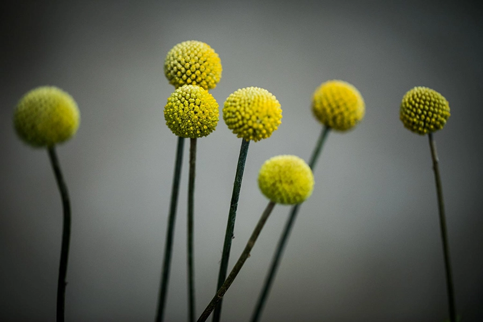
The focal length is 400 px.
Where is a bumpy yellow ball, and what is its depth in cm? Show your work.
Pixel: (46, 117)
Edge pixels: (14, 123), (78, 110)
Apparent size = sqrt((78 - 14)**2 + (123 - 110)**2) = 65 px
Actual size ~ 2.9 cm
Distance from the camera = focal length * actual size / apparent size = 400 * 2.9 / 65 = 17.8 cm
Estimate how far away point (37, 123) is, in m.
0.17
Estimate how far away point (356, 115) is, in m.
0.23
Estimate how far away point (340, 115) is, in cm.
23.3
